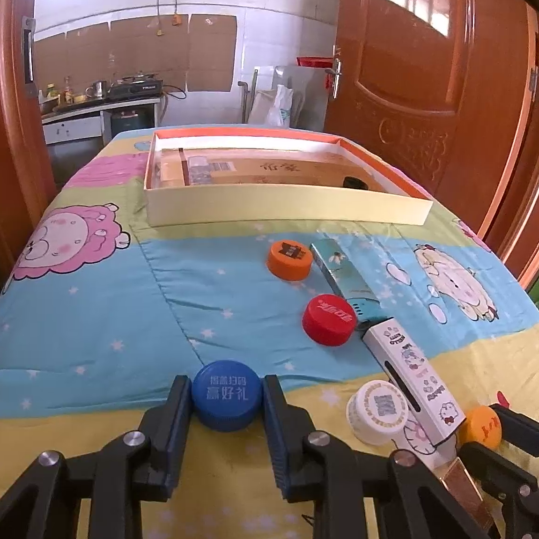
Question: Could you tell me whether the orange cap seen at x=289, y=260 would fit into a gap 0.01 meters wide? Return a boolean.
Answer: false

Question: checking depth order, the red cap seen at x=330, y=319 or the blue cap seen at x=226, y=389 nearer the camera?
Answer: the blue cap

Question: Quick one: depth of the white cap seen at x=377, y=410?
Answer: roughly 0.110 meters

